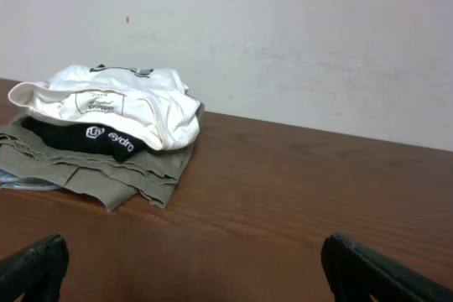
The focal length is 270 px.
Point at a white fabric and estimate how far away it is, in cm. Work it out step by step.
Location: (115, 97)
Opposite edges: (13, 103), (196, 110)
Apparent span = √((196 - 13)² + (110 - 103)²) = 183 px
Physical span ≈ 23.4 cm
Distance from the camera = focal length · physical span / apparent span = 270 · 23.4 / 183 = 34.5 cm
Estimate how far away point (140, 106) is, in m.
0.361
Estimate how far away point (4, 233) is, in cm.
28.1
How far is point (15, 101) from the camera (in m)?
0.325
